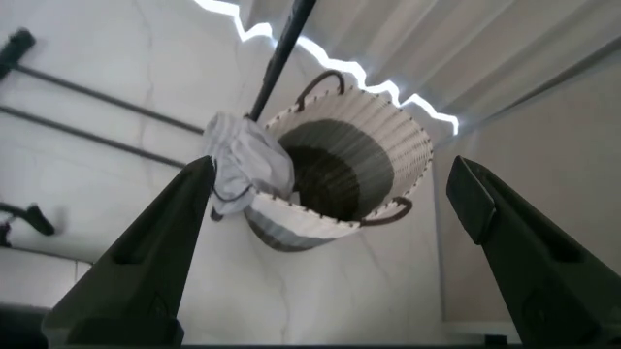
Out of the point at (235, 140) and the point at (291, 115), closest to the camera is the point at (235, 140).
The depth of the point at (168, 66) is 1135 millimeters.
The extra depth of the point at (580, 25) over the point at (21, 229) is 272 millimeters.
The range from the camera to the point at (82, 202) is 874 millimeters.
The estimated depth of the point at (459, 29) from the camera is 1148 millimeters.
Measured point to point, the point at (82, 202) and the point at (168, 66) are 553 millimeters apart.
